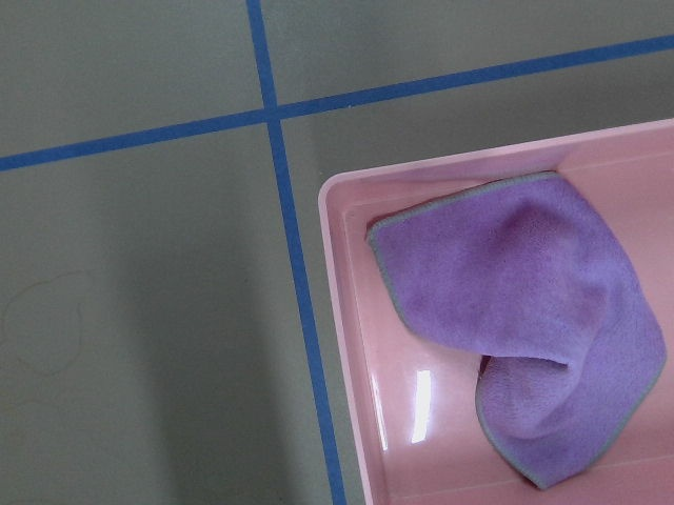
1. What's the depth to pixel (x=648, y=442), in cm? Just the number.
35.7
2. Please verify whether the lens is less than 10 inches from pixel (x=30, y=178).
nope
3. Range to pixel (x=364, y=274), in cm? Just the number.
35.7
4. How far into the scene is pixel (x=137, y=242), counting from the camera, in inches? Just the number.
14.3
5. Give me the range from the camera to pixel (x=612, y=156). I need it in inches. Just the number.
13.0
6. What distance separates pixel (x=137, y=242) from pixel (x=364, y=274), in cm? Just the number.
17.1
